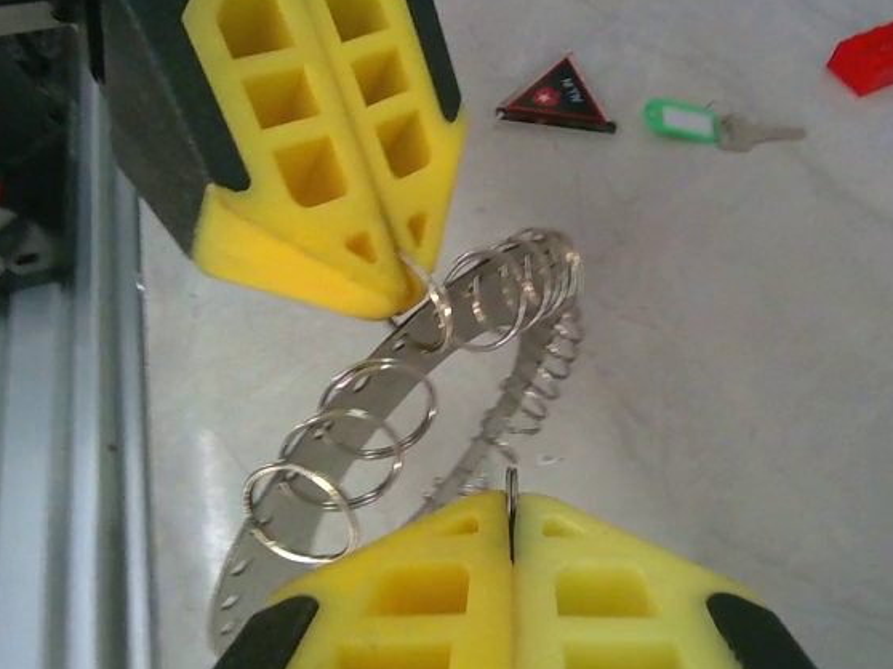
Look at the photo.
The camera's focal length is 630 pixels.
Is the light green key at pixel (685,119) lost if only the left half of the frame is kept?
a: no b: yes
b
Moving the light green key at pixel (685,119) away from the photo's centre by pulling: which side is the puller on, left or right?
a: left b: right
b
Which direction, right or left, in the camera's frame, would you tell someone to slide the gripper so it sits level with the small red brick at pixel (888,52) side to side?
a: right b: left
a
